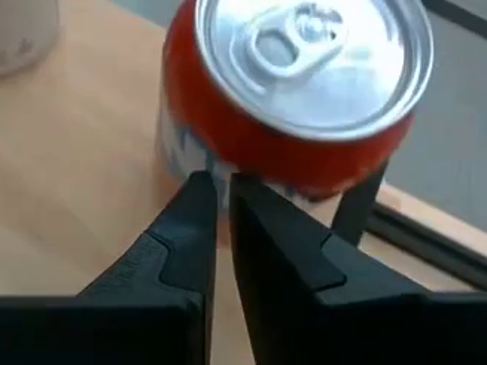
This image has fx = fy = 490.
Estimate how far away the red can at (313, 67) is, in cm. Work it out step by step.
True size: about 6.3 cm
Edge pixels: (164, 48), (426, 82)
Size in pixels = sqrt((426 - 164)^2 + (82 - 48)^2) = 264 px
Depth = focal length * true size / size in pixels = 490 * 6.3 / 264 = 11.7 cm
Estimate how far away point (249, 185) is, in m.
0.10
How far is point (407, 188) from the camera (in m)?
1.30
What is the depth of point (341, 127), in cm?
10.6
